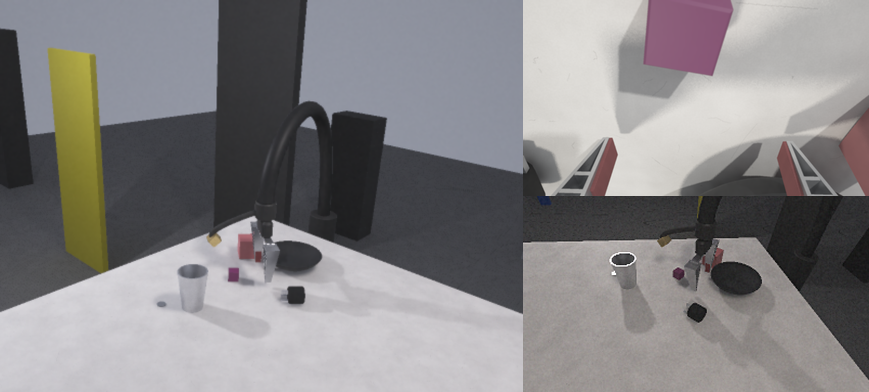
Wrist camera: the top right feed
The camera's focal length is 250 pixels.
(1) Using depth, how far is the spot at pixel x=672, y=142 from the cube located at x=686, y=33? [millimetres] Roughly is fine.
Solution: 94
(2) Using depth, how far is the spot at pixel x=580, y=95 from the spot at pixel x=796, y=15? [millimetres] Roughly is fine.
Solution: 115
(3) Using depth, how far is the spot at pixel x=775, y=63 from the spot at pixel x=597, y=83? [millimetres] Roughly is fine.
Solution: 92
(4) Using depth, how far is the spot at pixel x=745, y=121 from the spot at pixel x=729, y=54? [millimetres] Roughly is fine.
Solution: 49
